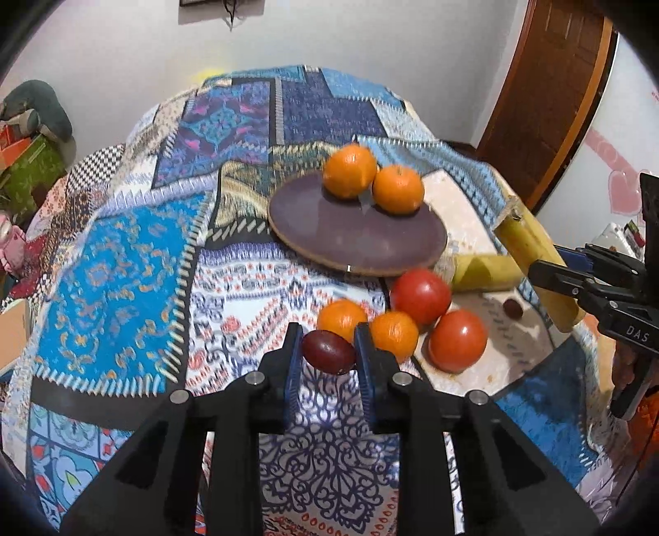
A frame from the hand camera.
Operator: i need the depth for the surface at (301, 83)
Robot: 47.4 cm.
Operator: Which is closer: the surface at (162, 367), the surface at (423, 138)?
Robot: The surface at (162, 367).
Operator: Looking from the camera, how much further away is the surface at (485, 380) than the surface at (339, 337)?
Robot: 4.8 cm.
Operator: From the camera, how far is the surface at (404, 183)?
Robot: 27.0 cm.
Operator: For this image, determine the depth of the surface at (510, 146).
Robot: 151.9 cm.
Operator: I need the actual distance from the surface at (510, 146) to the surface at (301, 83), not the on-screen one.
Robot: 193.9 cm.
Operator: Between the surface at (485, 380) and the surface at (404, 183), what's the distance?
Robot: 22.0 cm.
